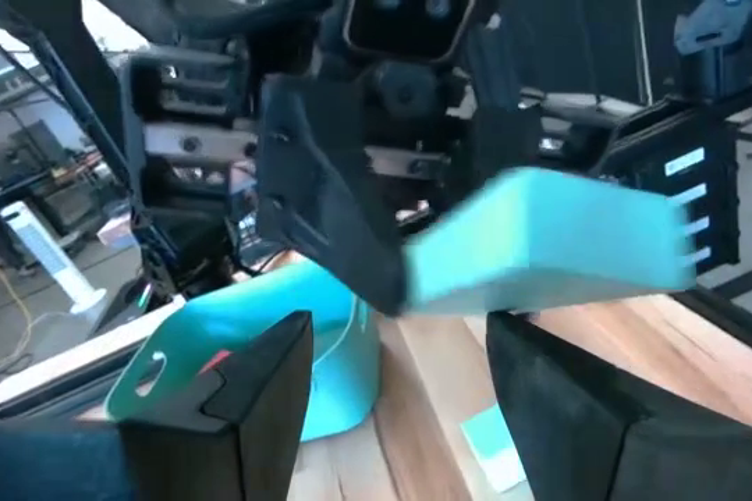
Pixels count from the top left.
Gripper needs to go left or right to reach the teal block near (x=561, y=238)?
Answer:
Right.
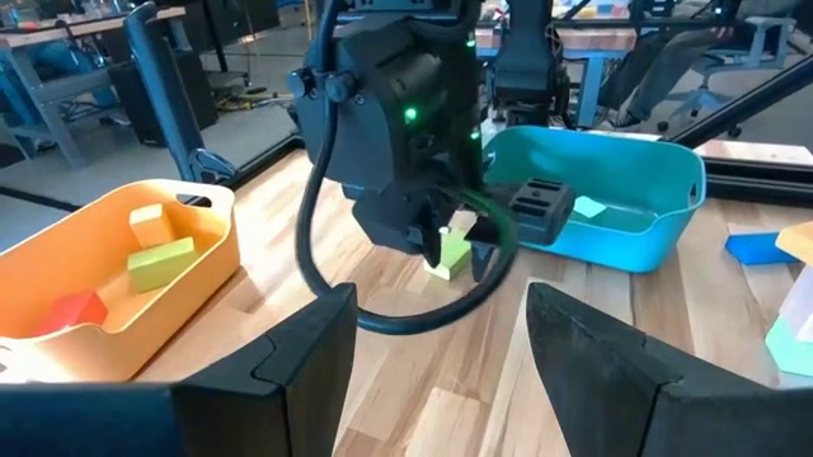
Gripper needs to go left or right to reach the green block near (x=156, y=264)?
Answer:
Left.
